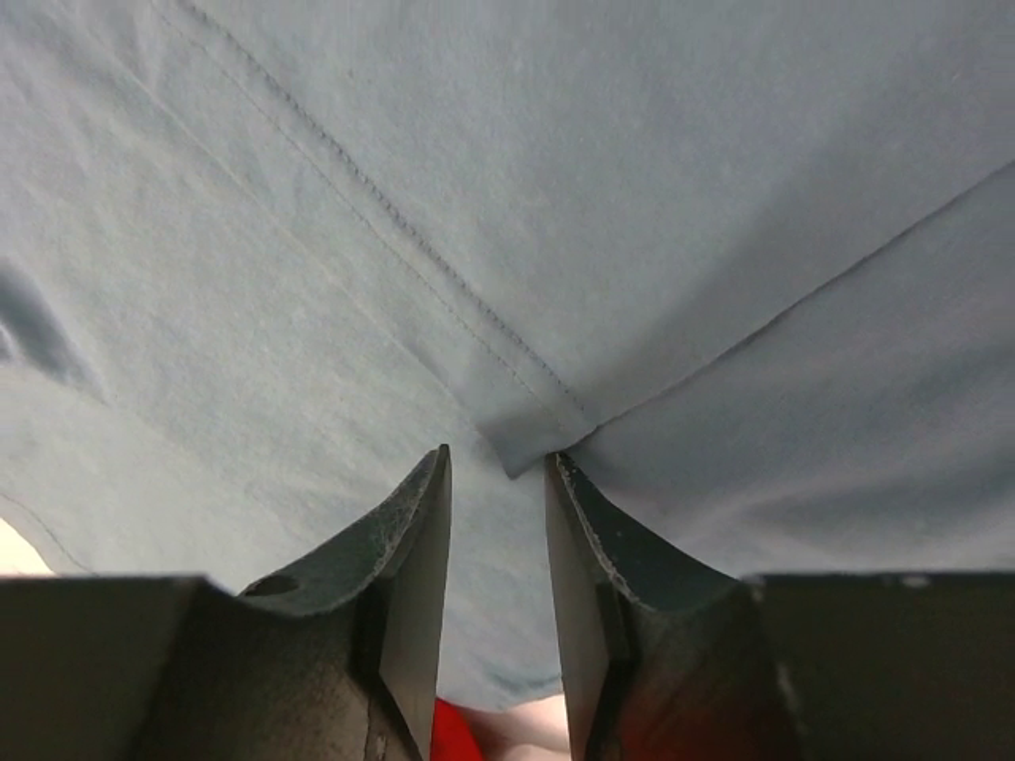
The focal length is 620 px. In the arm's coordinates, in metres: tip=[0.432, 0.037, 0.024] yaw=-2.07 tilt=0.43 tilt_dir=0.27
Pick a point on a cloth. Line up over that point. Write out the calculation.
Cloth: pixel (685, 244)
Going straight down, the gripper lands at: (508, 445)
Gap right in the image ~ 0.036 m
Gap up in the image ~ 0.056 m
Image right, in the arm's axes = (cos(yaw), sin(yaw)) = (cos(-2.07), sin(-2.07)) = (-0.479, -0.878)
Image up, in the arm's axes = (-sin(yaw), cos(yaw)) = (0.878, -0.479)
Move = gap right * image right + gap up * image up = 0.036 * (-0.479, -0.878) + 0.056 * (0.878, -0.479) = (0.032, -0.058) m
New position = tip + move = (0.432, 0.037) + (0.032, -0.058) = (0.464, -0.021) m
Distance to move = sqrt(0.032**2 + (-0.058)**2) = 0.066 m
Lined up to begin with (within 0.02 m)? 0.066 >= 0.02, so no
